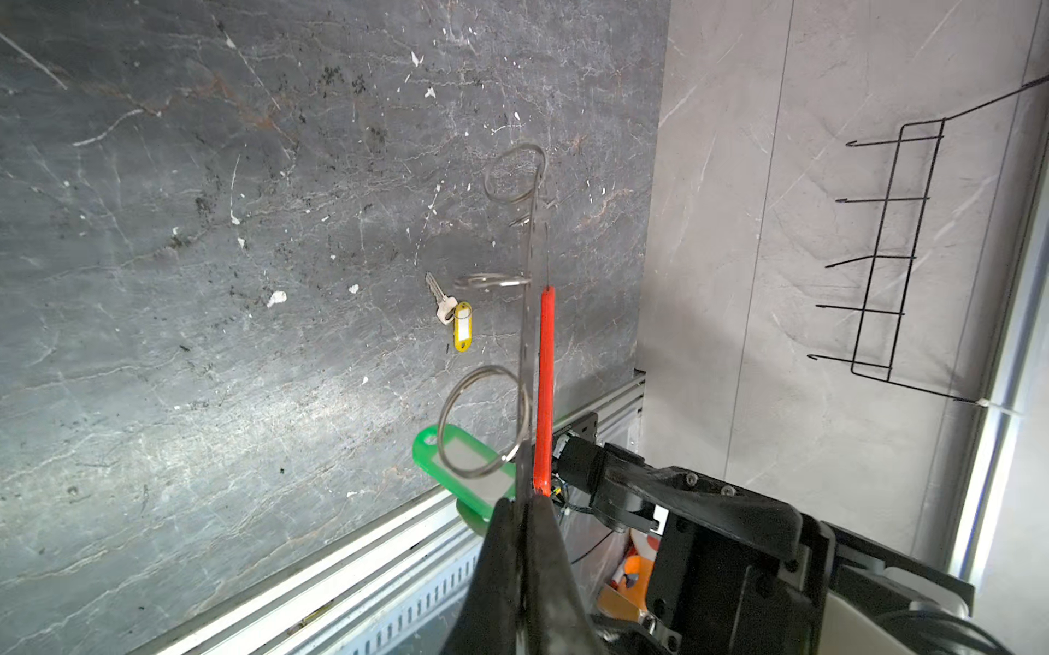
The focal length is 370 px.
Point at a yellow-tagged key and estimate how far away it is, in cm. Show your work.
Pixel: (464, 312)
Edge pixels: (463, 302), (463, 351)
Apparent span = 351 - 302 = 49 px
Real span ≈ 4.8 cm
Distance = focal length * real span / apparent span = 370 * 4.8 / 49 = 36.2 cm
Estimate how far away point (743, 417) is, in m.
0.68
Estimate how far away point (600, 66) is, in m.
0.51
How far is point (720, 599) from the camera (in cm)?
17.4
